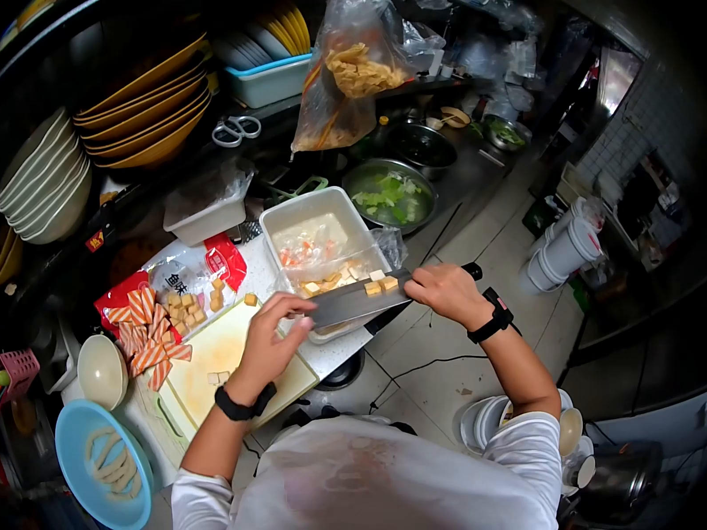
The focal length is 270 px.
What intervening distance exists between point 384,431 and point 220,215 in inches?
21.16

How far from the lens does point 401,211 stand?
857 mm

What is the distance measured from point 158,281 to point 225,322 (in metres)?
0.206

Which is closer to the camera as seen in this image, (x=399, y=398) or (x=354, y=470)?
(x=354, y=470)

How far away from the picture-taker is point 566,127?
1963mm

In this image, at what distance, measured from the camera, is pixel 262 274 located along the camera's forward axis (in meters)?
0.664

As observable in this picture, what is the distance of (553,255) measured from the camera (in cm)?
146.9

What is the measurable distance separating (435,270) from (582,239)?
1.472 metres

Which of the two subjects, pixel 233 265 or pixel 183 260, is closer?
pixel 183 260

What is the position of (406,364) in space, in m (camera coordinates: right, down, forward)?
(0.330, 0.603, 1.559)

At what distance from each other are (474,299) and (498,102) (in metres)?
1.498

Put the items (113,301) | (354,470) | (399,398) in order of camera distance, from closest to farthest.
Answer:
(354,470), (113,301), (399,398)

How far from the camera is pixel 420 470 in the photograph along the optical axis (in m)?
0.234

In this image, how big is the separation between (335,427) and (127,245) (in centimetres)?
64.6

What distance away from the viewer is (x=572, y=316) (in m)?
1.623

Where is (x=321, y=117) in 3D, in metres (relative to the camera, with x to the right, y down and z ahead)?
(-0.064, -0.309, 0.508)

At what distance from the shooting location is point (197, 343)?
1.789 feet

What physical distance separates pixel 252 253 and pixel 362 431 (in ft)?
1.719

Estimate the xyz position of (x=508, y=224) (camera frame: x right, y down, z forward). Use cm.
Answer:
(126.2, -33.6, 195.1)

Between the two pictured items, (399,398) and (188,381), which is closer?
(188,381)

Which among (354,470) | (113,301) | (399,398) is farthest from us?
(399,398)

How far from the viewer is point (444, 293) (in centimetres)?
37.0

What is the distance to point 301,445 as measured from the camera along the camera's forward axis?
0.347m
